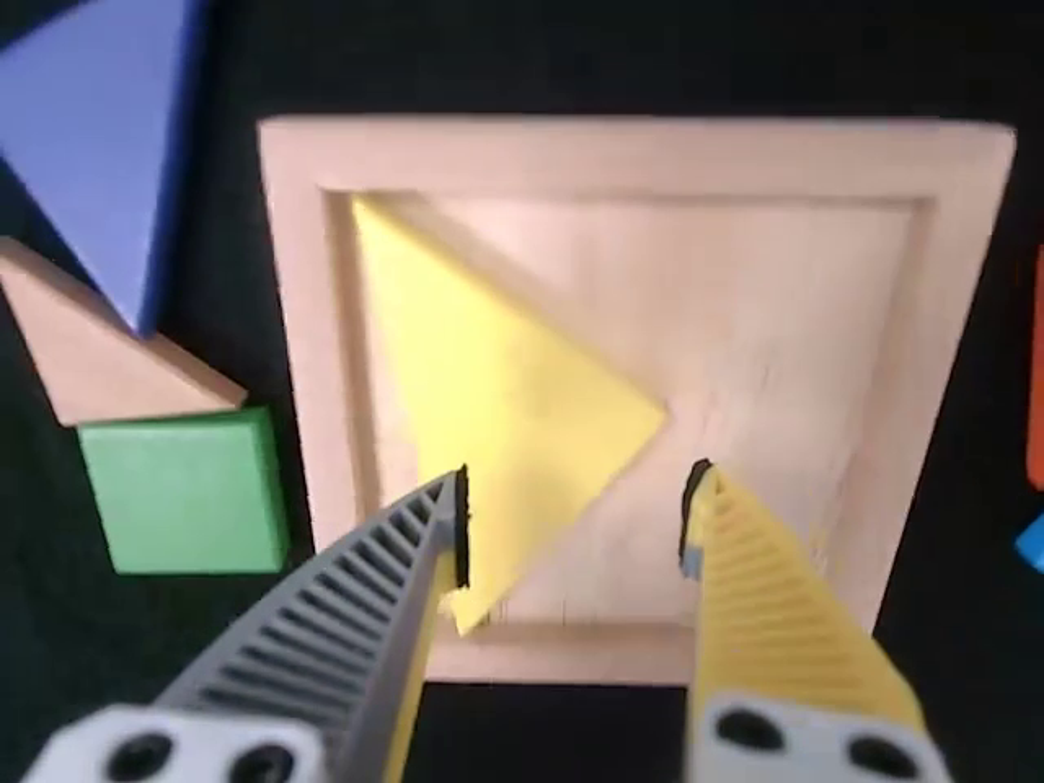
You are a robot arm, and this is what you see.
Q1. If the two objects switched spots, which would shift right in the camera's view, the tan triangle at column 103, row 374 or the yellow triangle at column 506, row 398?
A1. the tan triangle

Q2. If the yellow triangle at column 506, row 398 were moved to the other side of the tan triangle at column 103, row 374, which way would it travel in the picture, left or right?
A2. left

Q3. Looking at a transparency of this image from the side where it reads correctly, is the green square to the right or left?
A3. left

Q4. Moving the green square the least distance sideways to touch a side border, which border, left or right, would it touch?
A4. left

